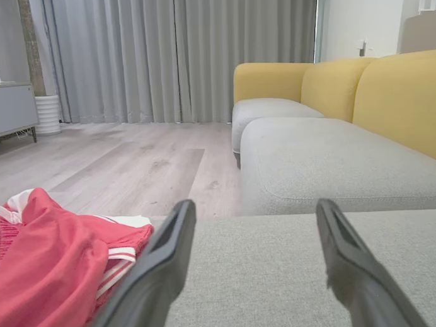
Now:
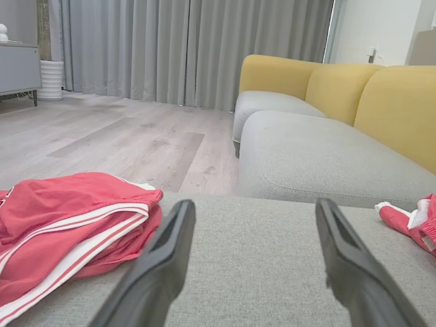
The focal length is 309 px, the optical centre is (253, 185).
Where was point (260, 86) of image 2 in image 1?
[254, 94]
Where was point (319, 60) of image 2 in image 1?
[309, 60]
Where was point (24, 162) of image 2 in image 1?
hidden
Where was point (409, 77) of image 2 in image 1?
[403, 66]
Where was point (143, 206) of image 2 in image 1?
[130, 250]
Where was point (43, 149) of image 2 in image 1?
[45, 184]
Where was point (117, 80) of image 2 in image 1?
[113, 106]
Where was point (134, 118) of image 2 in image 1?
[133, 141]
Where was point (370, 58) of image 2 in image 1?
[361, 52]
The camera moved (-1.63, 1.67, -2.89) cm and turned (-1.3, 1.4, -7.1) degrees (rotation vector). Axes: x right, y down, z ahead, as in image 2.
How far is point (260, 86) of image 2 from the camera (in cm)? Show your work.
Same point in image 1: (254, 94)
Lens distortion: small
Corrected for the turn = (254, 94) rotated by (1.3, -1.4, 7.1) degrees = (258, 87)
Disparity in x = 258 - 260 = -2 px, too small to triangulate
Depth by eye ≈ 283.2 cm
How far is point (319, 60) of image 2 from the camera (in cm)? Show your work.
Same point in image 1: (309, 60)
Lens distortion: small
Corrected for the turn = (309, 60) rotated by (1.3, -1.4, 7.1) degrees = (317, 60)
Disparity in x = 317 - 319 = -2 px, too small to triangulate
Depth by eye ≈ 354.7 cm
